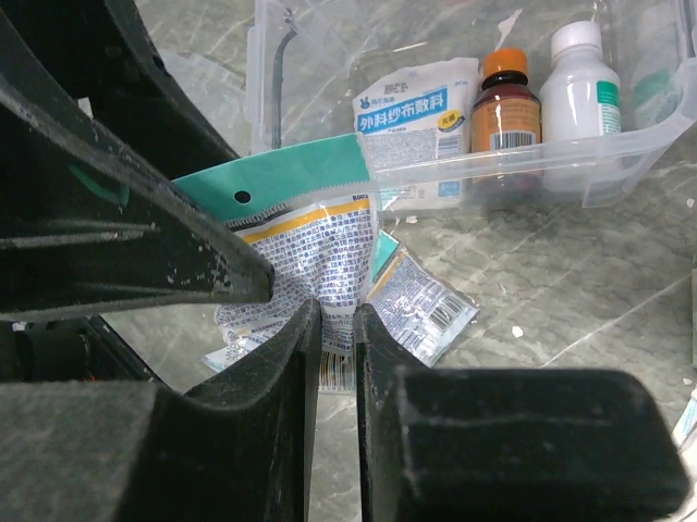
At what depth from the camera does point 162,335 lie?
16.71 inches

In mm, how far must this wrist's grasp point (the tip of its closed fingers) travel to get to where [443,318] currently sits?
166

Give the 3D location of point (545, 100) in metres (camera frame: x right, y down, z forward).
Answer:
(0.120, -0.100, 0.270)

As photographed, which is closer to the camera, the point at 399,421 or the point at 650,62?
the point at 399,421

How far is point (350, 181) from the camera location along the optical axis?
0.129 meters

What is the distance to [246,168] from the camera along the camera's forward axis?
0.126 meters

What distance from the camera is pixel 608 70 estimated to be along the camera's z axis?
25.3 cm

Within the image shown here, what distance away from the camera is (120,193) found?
11.7cm

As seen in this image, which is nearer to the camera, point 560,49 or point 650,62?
point 650,62

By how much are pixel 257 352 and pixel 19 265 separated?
3.26 inches

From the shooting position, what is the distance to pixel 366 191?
0.432ft

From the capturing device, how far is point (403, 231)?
1.095 ft

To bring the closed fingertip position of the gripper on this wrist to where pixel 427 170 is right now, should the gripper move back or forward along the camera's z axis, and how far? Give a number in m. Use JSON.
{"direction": "forward", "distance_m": 0.054}

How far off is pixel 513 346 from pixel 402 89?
0.205m

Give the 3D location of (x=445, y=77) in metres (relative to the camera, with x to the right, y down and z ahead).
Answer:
(0.065, -0.131, 0.311)

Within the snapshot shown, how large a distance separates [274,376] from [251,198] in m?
0.067

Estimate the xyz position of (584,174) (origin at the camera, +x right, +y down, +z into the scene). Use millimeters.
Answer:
(127, -47, 238)

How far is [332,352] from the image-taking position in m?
0.148

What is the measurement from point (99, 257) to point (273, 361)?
0.073 m

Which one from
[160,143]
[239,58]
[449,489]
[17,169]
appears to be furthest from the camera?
[239,58]

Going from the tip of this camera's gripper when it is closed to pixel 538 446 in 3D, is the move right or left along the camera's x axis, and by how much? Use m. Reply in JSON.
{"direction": "right", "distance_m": 0.016}

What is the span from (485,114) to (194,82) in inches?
12.56

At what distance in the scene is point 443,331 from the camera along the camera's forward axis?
11.80 inches

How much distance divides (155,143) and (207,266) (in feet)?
0.192

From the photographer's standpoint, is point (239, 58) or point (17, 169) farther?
point (239, 58)

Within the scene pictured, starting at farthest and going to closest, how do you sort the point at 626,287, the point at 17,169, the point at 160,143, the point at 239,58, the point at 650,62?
the point at 239,58 > the point at 626,287 > the point at 650,62 > the point at 160,143 > the point at 17,169

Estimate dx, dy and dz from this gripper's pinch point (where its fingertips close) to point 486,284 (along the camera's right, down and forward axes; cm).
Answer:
(9.5, 0.2, 15.5)
